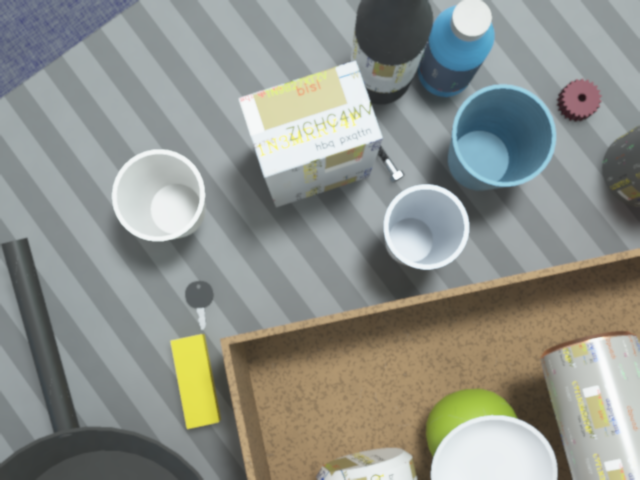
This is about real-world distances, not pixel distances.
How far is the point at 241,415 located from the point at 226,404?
12.3 cm

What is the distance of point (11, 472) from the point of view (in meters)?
0.678

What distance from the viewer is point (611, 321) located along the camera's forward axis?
0.720 m

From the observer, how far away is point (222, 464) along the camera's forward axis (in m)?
0.710

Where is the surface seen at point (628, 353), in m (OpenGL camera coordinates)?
(0.226, -0.083, -0.575)

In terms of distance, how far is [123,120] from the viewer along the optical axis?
2.432ft

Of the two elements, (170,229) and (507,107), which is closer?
(507,107)

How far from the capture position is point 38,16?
1.490 metres

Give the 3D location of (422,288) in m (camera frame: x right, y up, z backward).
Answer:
(0.095, -0.045, -0.726)

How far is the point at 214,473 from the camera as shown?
2.327 ft

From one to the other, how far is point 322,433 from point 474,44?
0.362 m

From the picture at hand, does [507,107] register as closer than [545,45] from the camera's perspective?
Yes

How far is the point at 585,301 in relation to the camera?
2.369ft

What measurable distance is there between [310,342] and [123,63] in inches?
12.50

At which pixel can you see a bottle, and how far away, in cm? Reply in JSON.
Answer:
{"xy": [456, 48], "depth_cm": 63.9}

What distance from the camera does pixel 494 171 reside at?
0.733 m

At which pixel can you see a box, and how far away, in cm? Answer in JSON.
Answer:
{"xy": [313, 133], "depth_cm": 57.8}

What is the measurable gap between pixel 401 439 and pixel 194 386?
0.630 ft
